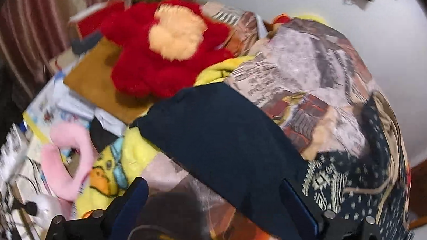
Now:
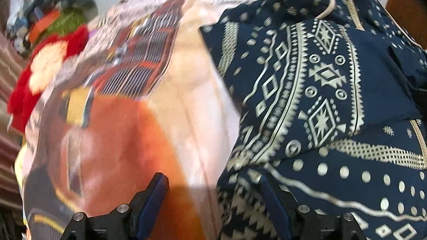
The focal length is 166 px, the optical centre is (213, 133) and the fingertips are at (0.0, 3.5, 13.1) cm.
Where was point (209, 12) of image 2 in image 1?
[328, 140]
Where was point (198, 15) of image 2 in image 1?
[322, 139]
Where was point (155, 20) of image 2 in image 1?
[301, 116]
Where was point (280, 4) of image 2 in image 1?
[360, 171]
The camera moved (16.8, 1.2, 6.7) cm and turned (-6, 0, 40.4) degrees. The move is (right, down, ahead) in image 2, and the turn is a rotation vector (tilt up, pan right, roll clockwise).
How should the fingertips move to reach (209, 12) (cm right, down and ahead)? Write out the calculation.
Match in image 1: (328, 140)
Lens distortion: too large to triangulate
Estimated depth ≈ 17.9 cm
Right of the camera ≈ -0.6 cm
Down from the camera ≈ -16.3 cm
From the fingertips = (right, down, depth) − fingertips = (-0.6, -16.3, 17.9) − (0.0, 3.5, 13.1) = (-0.6, -19.8, 4.8) cm
If I closed now, would that point be between the fingertips? no
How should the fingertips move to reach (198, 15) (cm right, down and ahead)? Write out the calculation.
Match in image 1: (322, 139)
Lens distortion: too large to triangulate
Estimated depth ≈ 17.7 cm
Right of the camera ≈ -2.0 cm
Down from the camera ≈ -15.4 cm
From the fingertips = (right, down, depth) − fingertips = (-2.0, -15.4, 17.7) − (0.0, 3.5, 13.1) = (-2.0, -18.9, 4.6) cm
If I closed now, would that point be between the fingertips? no
